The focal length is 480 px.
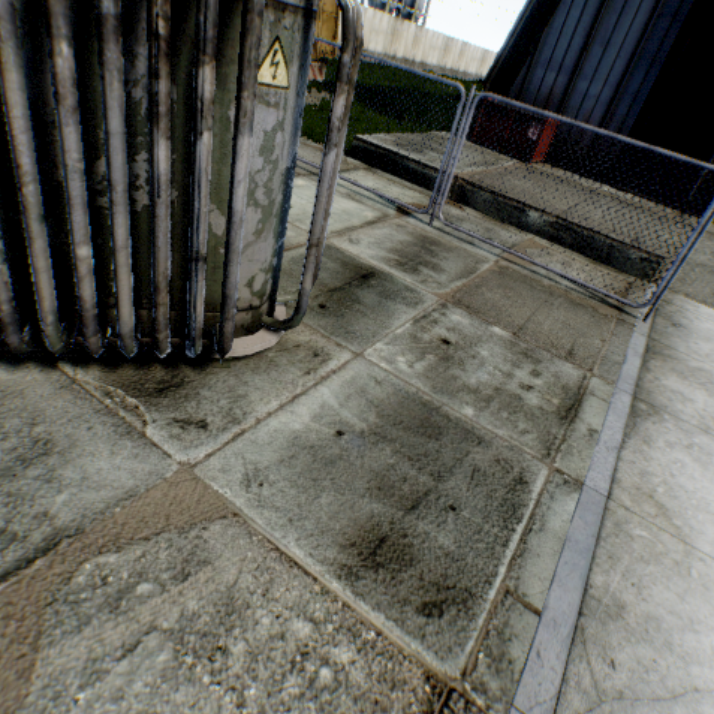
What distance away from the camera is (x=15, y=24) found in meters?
2.12

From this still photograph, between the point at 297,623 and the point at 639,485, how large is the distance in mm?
3038

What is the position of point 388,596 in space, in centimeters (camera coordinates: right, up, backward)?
(19, -134, -271)

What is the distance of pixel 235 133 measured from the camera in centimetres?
260

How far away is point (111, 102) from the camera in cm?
235

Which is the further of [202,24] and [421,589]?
[421,589]

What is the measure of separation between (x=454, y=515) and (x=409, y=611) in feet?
2.56

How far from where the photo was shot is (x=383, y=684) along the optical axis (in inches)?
92.3

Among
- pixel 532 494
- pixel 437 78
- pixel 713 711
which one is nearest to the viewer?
pixel 713 711

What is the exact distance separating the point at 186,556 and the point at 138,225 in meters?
2.12

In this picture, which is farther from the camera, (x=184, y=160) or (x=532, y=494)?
(x=532, y=494)

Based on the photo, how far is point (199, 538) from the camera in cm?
277

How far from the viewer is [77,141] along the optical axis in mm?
2430

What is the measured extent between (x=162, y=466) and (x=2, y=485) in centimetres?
81

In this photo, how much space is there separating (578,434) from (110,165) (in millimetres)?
4123

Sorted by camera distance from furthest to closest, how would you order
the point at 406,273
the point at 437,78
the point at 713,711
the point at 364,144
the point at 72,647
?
the point at 364,144 → the point at 437,78 → the point at 406,273 → the point at 713,711 → the point at 72,647

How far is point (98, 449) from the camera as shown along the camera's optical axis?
10.2 ft

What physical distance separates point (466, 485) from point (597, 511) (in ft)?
3.46

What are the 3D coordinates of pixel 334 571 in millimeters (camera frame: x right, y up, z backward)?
(-119, -1222, -2766)

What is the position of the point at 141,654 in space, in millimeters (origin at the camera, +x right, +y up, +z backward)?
(-973, -1355, -2255)

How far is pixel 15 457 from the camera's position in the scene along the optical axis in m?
2.95

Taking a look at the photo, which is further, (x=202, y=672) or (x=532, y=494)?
(x=532, y=494)

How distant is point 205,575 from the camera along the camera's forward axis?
2.60 m
